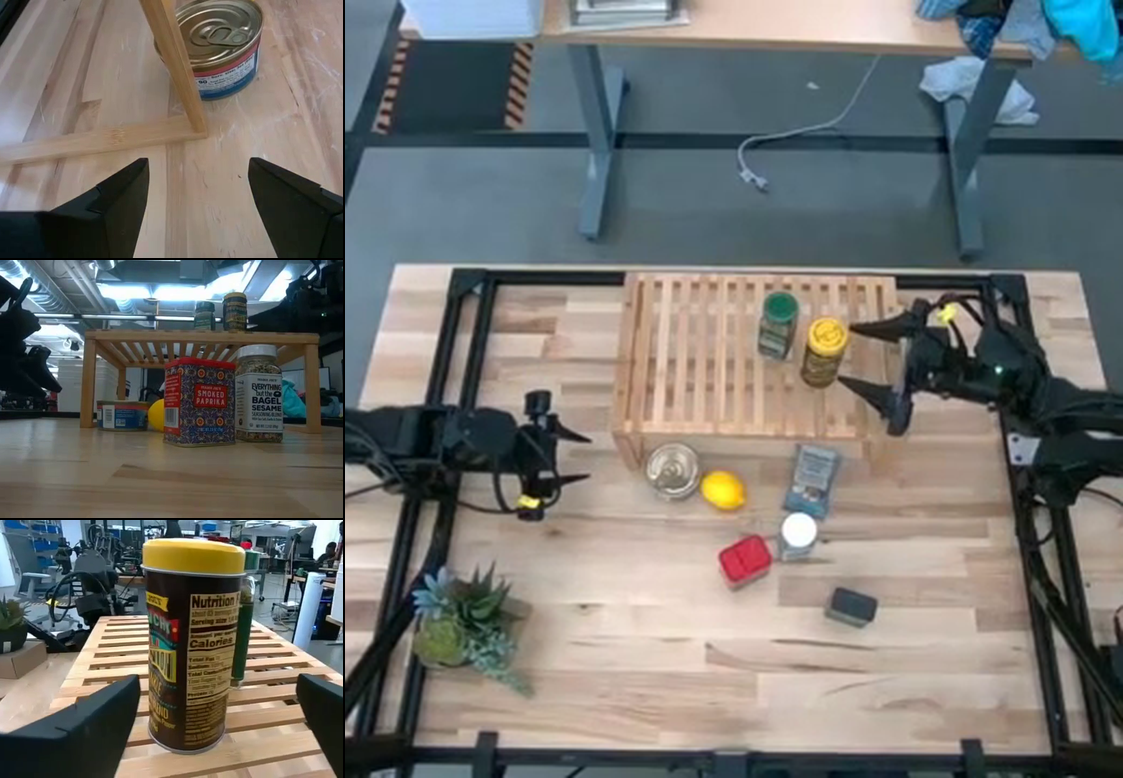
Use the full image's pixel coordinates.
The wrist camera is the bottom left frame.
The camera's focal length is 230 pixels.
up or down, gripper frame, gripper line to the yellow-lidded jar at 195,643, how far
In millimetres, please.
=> In the gripper's frame, the yellow-lidded jar at 195,643 sits relative to its pointing line, up or down, at 22 mm up.
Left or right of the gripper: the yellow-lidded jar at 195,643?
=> Relative to the end effector, the yellow-lidded jar at 195,643 falls on the left.
